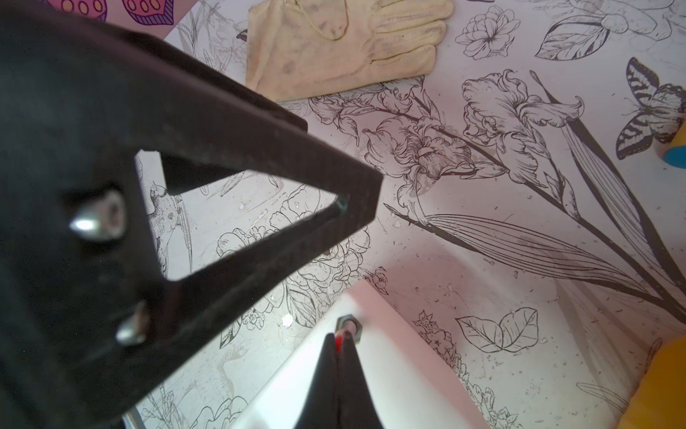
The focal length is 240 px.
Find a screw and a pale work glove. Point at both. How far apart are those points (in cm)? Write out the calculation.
Screw: pixel (98, 222), depth ≈ 3.7 cm
Pale work glove: pixel (322, 47), depth ≈ 29.0 cm
Offset in the image plane ≈ 18.5 cm
Depth offset = 29.0 - 3.7 = 25.3 cm
Straight-line distance = √(offset in the image plane² + depth offset²) = √(18.5² + 25.3²) = 31.3 cm
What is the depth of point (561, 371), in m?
0.197
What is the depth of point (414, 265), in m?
0.232
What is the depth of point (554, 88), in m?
0.239
